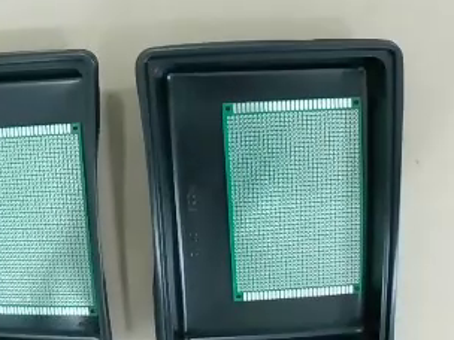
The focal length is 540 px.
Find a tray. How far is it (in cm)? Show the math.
Position in the image: (217, 336)
Edge pixels: (153, 214), (398, 201)
Span in the image = √((398 - 153)² + (214 - 201)²) = 245 px
Physical span ≈ 13.5 cm
Depth = focal length × physical span / span in the image = 540 × 13.5 / 245 = 29.8 cm
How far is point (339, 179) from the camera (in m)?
0.300
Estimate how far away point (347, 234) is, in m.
0.309
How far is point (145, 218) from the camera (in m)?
0.310
